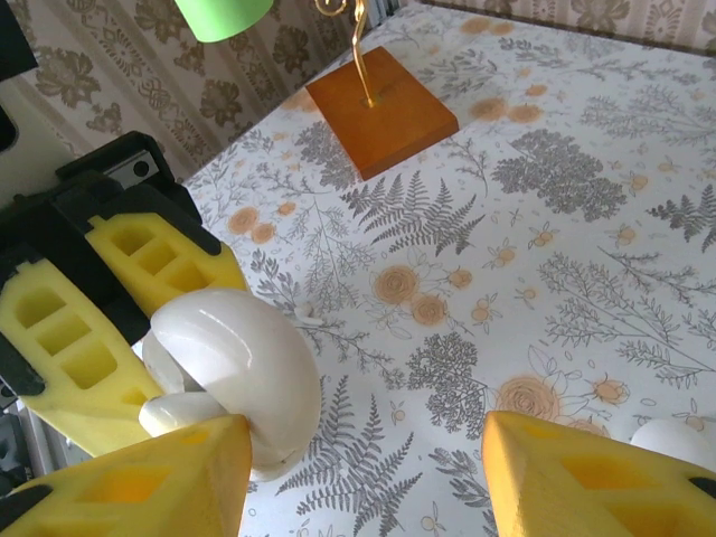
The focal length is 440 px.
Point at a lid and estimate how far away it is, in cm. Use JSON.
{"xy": [229, 369], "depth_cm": 9.0}
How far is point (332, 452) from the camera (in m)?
0.329
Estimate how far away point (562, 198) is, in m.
0.391
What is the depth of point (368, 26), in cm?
74.0
